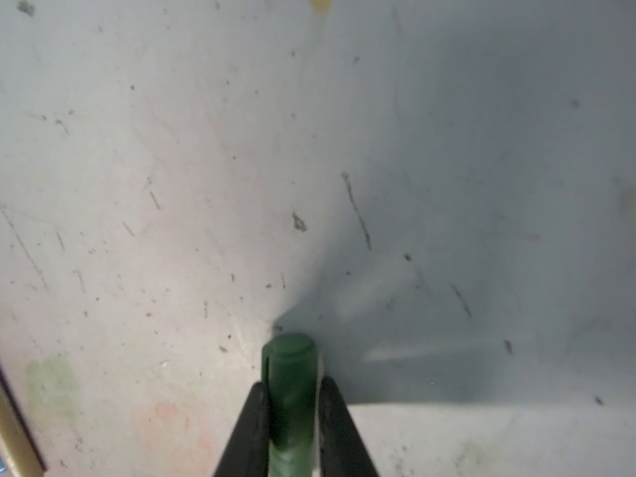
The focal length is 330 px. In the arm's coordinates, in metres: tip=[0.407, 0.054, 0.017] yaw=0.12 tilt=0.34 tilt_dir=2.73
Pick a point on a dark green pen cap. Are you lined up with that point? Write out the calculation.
Dark green pen cap: pixel (289, 371)
Going straight down, the gripper lands at: (288, 393)
Offset right in the image ≈ 0.003 m
Offset up in the image ≈ 0.014 m
Image right, in the arm's axes = (cos(yaw), sin(yaw)) = (cos(0.12), sin(0.12)) = (0.993, 0.120)
Image up, in the arm's axes = (-sin(yaw), cos(yaw)) = (-0.120, 0.993)
Move = offset right * image right + offset up * image up = 0.003 * (0.993, 0.120) + 0.014 * (-0.120, 0.993) = (0.001, 0.014) m
New position = tip + move = (0.407, 0.054) + (0.001, 0.014) = (0.408, 0.068) m
Length of the move = sqrt(0.001^2 + 0.014^2) = 0.014 m
Lined up (within 0.02 m)? 0.014 < 0.02, so yes
